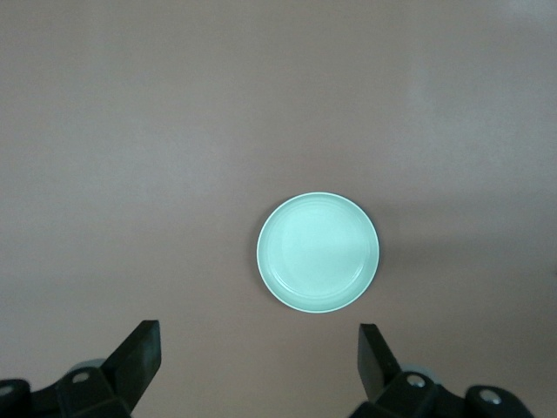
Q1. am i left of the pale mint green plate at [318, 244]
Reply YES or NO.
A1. YES

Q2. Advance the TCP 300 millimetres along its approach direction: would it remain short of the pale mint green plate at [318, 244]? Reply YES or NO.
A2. YES

